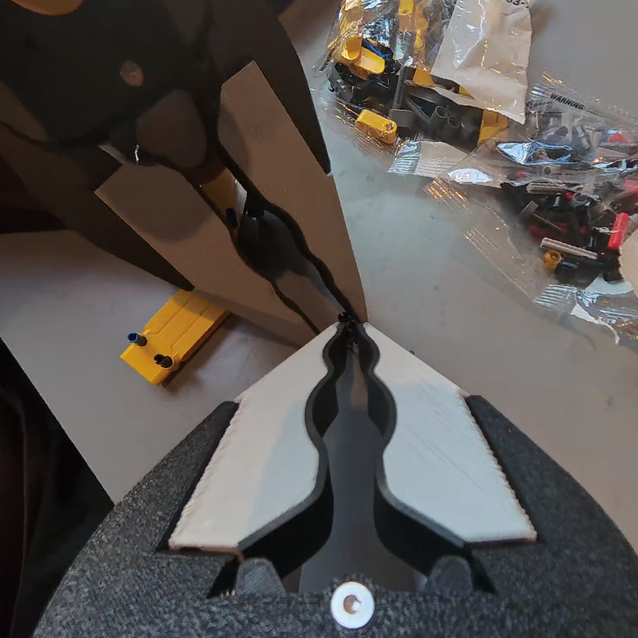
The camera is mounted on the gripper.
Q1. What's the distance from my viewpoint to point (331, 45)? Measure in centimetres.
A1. 23.4

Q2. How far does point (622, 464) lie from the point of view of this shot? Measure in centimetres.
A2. 12.4

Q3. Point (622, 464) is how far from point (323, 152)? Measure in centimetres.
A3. 16.0

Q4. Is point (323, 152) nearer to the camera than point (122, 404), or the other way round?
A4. point (323, 152)

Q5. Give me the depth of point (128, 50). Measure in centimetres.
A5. 12.4

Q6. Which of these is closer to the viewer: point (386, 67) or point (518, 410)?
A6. point (518, 410)

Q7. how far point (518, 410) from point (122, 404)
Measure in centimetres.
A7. 18.9

